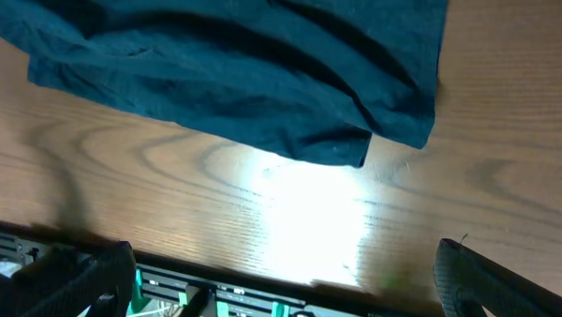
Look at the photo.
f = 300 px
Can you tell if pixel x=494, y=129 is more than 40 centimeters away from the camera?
No.
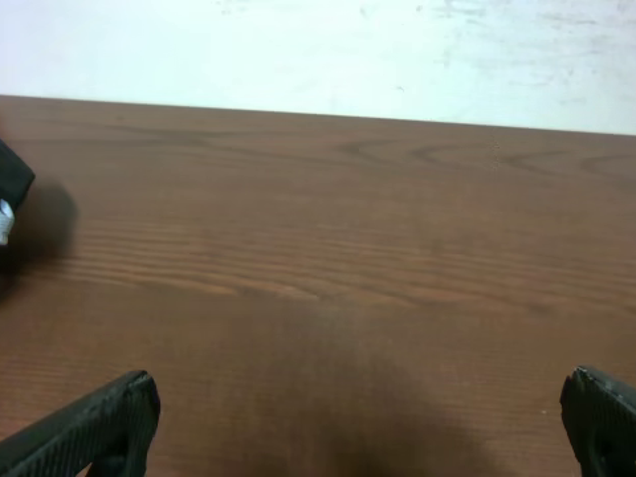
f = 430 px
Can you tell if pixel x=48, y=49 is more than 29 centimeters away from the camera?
Yes.
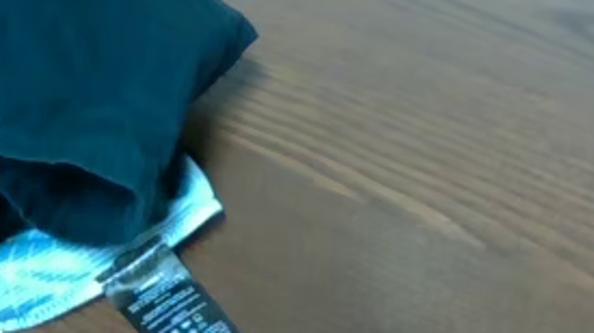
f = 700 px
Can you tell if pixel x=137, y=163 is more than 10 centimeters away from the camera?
Yes.
